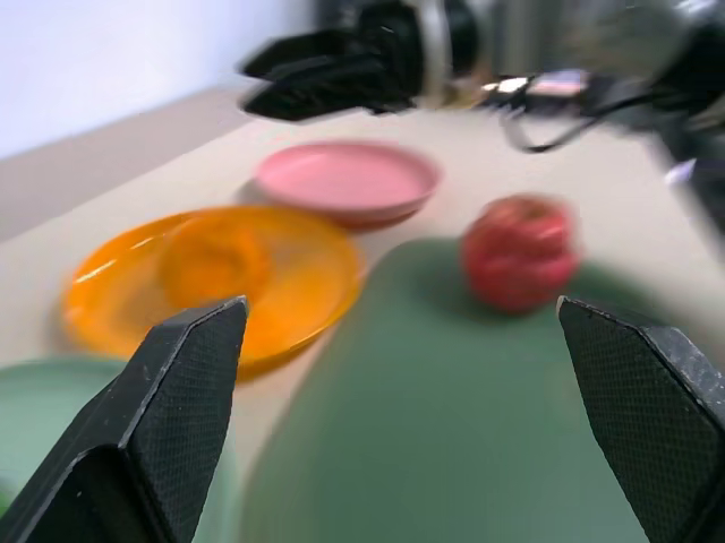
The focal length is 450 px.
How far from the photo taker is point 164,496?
6.3cm

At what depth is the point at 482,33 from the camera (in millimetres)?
269

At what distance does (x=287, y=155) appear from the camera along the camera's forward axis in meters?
0.546

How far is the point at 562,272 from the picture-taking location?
282 millimetres

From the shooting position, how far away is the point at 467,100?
0.301m

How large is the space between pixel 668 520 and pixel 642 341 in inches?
1.04

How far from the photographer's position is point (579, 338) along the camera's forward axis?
90 millimetres

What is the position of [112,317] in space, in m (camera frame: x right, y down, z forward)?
(-0.166, 0.029, 0.295)

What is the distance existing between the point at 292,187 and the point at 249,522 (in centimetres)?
36.3

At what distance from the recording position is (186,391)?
7.1 cm

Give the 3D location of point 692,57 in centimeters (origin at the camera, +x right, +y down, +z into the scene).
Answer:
(19.2, -12.7, 25.7)

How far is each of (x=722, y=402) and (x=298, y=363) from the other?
23.1cm

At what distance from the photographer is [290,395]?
24.9 cm

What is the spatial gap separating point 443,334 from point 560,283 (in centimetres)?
8.1

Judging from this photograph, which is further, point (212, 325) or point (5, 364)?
point (5, 364)

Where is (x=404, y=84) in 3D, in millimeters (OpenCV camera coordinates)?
(26, -117, 276)

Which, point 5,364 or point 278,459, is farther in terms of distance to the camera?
point 5,364

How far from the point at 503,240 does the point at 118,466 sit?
0.836ft

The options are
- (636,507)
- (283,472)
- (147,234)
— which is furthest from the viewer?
(147,234)

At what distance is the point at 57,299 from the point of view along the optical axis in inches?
12.44

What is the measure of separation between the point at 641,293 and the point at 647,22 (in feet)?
0.610

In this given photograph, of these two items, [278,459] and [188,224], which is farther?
[188,224]

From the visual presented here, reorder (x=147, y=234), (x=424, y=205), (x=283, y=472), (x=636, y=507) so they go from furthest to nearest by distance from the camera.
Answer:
(x=424, y=205)
(x=147, y=234)
(x=283, y=472)
(x=636, y=507)
